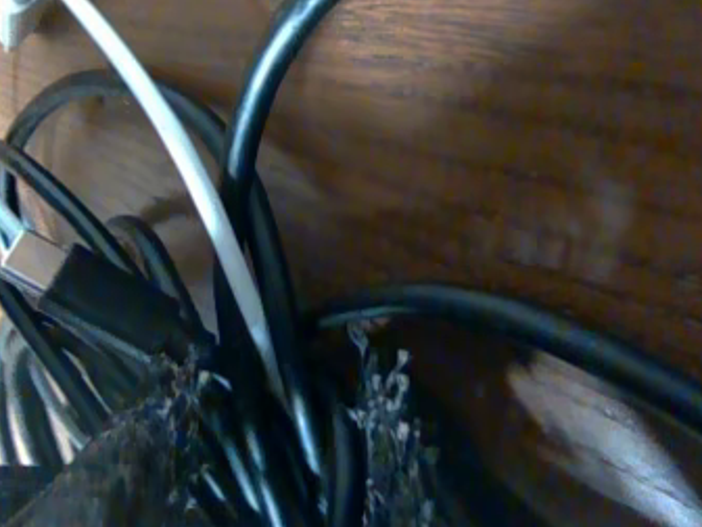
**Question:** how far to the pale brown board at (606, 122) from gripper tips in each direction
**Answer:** Right by 32 mm, then up by 49 mm, then back by 12 mm

